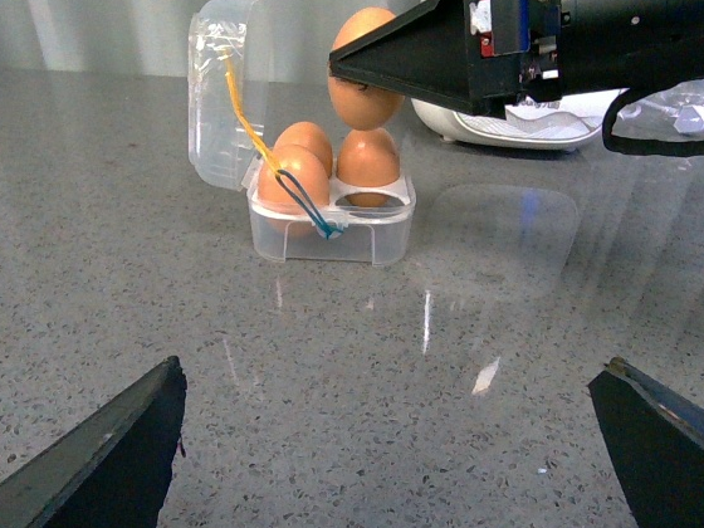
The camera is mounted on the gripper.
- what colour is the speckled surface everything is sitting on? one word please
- grey
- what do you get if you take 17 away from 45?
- 45 minus 17 is 28.
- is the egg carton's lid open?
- yes, it's open
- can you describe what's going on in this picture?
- a black gripper is holding a brown egg above an open clear plastic carton with more eggs in it. the carton sits on a speckled grey surface, and there's a white object in the background on the right. two dark gripper fingers also show at the bottom corners.
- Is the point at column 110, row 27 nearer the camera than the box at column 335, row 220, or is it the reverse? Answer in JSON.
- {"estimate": "box at column 335, row 220"}
